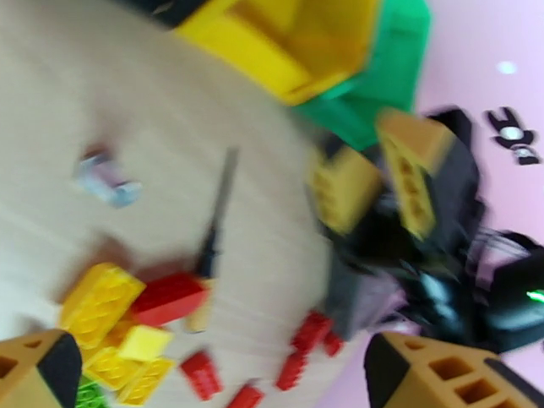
**Question:** If objects in the photo were listed from top to bottom, which of the red lego at x=169, y=297 or the yellow lego at x=155, y=371 would come later?
**Answer:** the yellow lego

**Question:** Would the red lego at x=169, y=297 mostly fit inside a crop of the image's right half?
**Answer:** no

